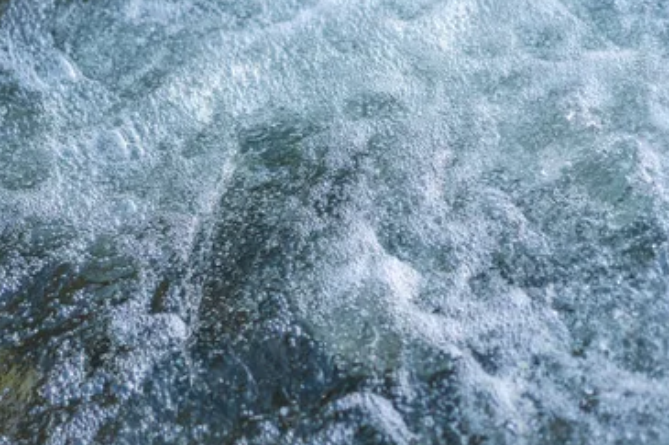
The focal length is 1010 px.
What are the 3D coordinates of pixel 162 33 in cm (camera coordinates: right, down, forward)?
(-65, -71, 376)

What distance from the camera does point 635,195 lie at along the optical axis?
312cm

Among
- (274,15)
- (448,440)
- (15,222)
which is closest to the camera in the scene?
(448,440)

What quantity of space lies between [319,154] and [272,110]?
26 centimetres

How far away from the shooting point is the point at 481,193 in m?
3.17

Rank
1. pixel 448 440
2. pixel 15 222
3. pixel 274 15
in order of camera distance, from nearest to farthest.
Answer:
pixel 448 440 < pixel 15 222 < pixel 274 15

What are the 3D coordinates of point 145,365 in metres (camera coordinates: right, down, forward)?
(-0.53, 0.40, 2.87)

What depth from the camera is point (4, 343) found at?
293 cm

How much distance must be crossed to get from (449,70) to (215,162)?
89 cm

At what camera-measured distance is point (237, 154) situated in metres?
3.36

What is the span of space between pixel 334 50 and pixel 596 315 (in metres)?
1.38

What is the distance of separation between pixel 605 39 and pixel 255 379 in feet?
5.80

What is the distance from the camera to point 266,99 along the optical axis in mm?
3501

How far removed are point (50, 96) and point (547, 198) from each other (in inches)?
69.5

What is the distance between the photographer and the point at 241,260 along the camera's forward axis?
3.09 m

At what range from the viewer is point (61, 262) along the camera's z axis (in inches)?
122

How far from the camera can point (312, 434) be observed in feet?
8.86

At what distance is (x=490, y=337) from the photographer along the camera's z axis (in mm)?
2833

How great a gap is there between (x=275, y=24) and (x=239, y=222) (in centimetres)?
92

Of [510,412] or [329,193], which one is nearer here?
[510,412]

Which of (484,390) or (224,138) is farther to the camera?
(224,138)

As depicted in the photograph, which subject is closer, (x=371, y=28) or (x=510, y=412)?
(x=510, y=412)

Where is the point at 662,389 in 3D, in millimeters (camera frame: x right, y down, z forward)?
(872, 442, 2709)
